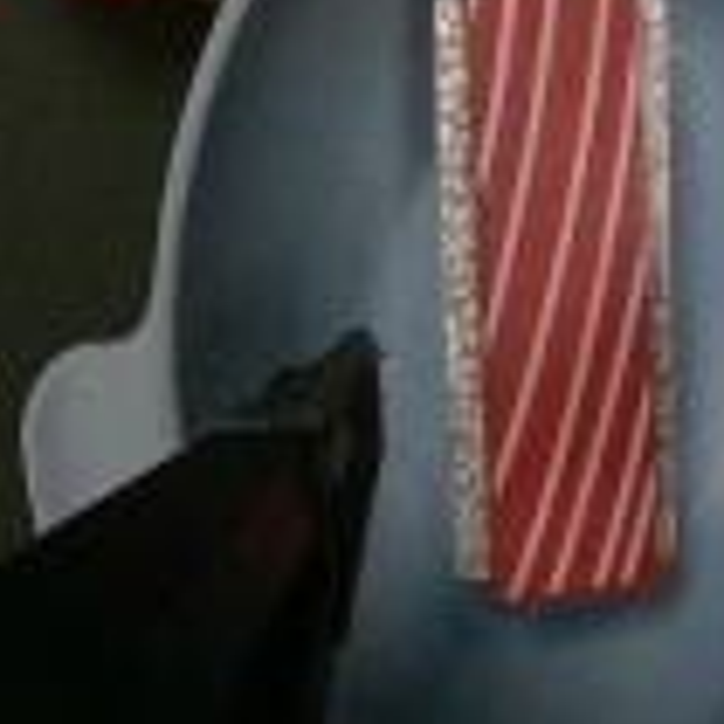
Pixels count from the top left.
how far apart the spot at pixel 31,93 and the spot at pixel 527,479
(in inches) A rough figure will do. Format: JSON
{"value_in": 4}
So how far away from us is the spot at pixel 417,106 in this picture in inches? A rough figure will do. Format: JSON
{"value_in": 7}
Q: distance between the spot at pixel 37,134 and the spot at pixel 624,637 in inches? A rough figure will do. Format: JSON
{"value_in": 4}
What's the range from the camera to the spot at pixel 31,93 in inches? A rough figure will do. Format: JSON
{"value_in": 7}
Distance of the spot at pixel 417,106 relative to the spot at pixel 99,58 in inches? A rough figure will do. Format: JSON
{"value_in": 2}
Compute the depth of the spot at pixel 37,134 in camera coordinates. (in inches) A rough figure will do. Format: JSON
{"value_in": 7}
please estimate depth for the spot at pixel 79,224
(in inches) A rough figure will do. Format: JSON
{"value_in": 7}
